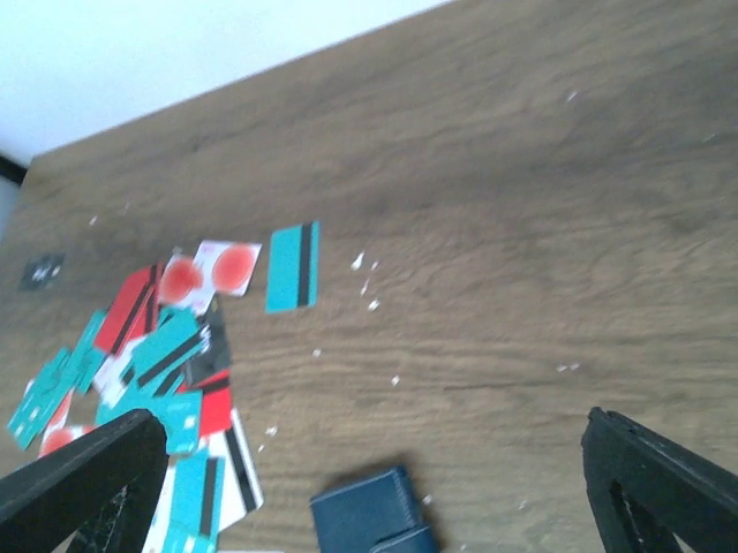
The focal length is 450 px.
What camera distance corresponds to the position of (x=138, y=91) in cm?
60.5

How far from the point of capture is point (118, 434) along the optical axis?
0.079 m

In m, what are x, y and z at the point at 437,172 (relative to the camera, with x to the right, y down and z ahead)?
(0.063, -0.093, 0.401)

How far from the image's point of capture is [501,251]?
35.0 cm

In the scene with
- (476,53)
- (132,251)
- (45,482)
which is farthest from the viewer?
(132,251)

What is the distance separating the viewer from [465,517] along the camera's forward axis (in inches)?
11.60

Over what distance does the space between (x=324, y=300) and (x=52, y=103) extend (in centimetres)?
53.6

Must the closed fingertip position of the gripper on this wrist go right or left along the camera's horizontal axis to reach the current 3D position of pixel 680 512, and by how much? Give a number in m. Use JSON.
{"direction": "right", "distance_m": 0.045}

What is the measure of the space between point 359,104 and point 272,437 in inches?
13.31

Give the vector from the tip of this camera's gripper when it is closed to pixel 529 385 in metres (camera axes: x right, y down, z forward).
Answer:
(0.110, 0.040, 0.212)

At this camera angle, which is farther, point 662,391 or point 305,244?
point 305,244

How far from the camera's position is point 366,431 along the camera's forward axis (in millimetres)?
343

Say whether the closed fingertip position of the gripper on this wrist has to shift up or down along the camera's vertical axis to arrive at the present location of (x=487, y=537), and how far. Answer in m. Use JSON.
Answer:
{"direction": "down", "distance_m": 0.133}

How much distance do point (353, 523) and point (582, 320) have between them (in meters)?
0.210

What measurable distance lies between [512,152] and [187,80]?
44.2 centimetres

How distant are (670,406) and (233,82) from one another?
1.898 feet

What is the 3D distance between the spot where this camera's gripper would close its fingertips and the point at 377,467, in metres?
0.258

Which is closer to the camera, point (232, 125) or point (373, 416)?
point (373, 416)

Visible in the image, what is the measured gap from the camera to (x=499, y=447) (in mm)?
302

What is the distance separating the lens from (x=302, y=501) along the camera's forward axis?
344 millimetres

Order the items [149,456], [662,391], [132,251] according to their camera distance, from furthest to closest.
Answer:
1. [132,251]
2. [662,391]
3. [149,456]

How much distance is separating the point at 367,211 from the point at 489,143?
12.3 centimetres

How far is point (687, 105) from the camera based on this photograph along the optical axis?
1.085ft

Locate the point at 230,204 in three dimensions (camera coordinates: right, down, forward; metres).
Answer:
(-0.152, -0.080, 0.499)

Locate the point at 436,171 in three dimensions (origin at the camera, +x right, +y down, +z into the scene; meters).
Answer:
(0.062, -0.094, 0.402)

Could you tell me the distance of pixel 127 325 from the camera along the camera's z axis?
1.619 feet
